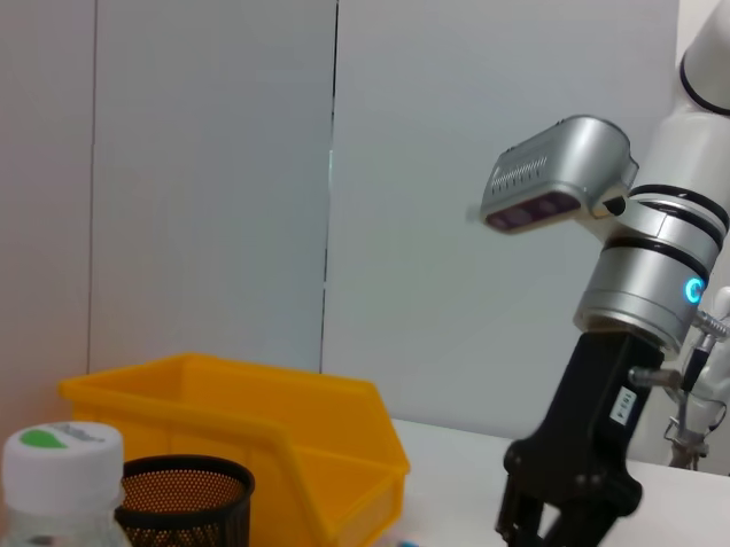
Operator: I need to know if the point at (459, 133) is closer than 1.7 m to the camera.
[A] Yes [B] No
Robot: A
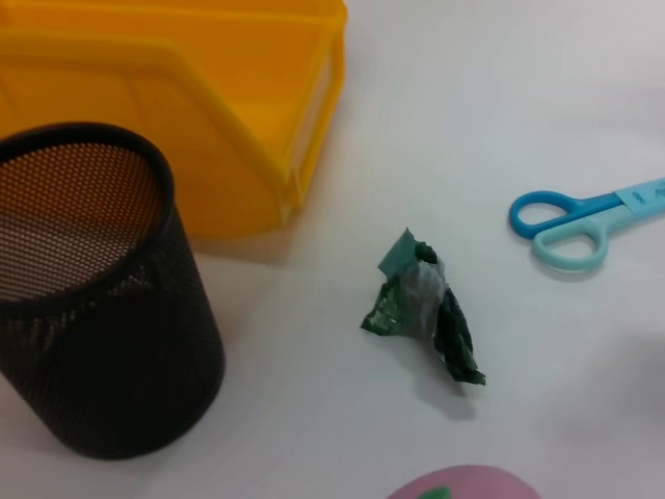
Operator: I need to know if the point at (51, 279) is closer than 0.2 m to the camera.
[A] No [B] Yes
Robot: A
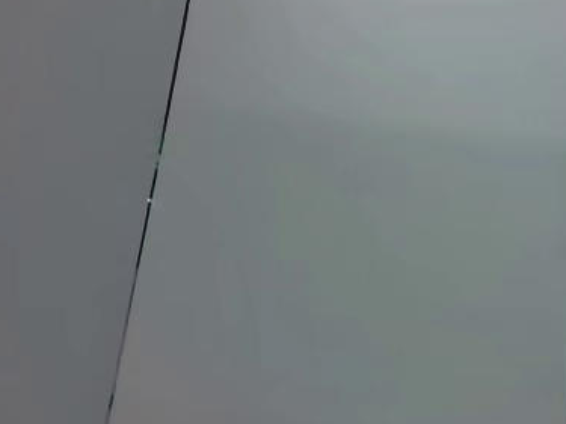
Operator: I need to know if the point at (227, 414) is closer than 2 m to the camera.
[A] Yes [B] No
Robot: A
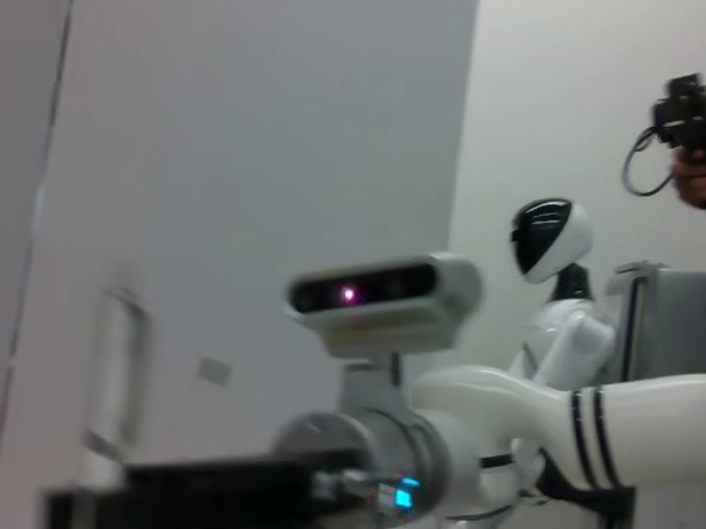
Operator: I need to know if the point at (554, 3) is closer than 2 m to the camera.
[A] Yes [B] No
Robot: B
